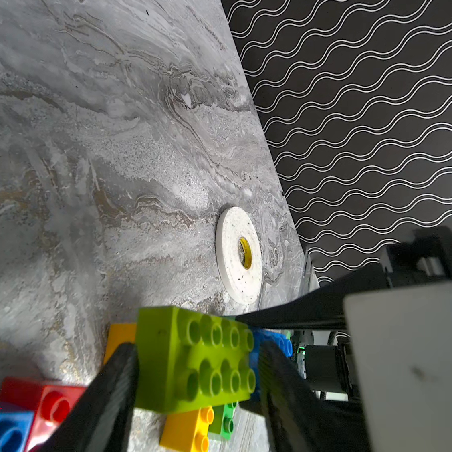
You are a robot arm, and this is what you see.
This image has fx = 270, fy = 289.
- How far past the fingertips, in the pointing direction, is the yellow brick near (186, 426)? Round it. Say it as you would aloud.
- four centimetres
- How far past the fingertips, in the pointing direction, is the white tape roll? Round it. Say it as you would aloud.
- twenty-three centimetres
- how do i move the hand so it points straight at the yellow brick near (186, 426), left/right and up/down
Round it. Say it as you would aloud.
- left: one centimetre, down: thirteen centimetres
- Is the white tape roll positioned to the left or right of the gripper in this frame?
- right
